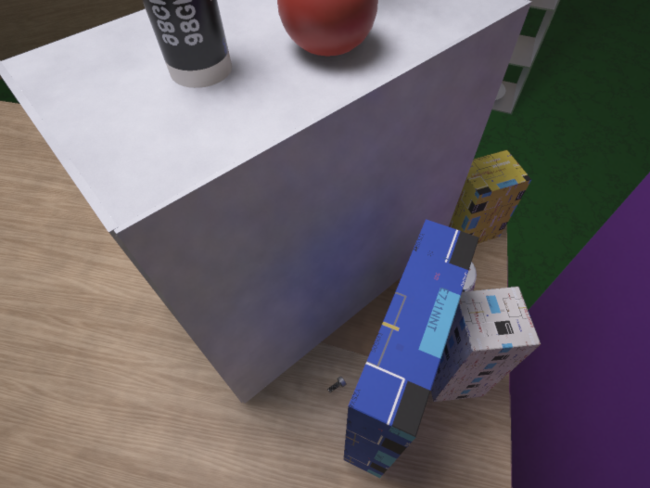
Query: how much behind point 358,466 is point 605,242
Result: 34.2 centimeters
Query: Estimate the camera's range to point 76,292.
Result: 71.7 centimeters
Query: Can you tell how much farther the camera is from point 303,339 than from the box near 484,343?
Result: 16.7 centimeters
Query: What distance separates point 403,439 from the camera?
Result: 31.6 centimeters
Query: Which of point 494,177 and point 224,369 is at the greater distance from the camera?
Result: Point 494,177
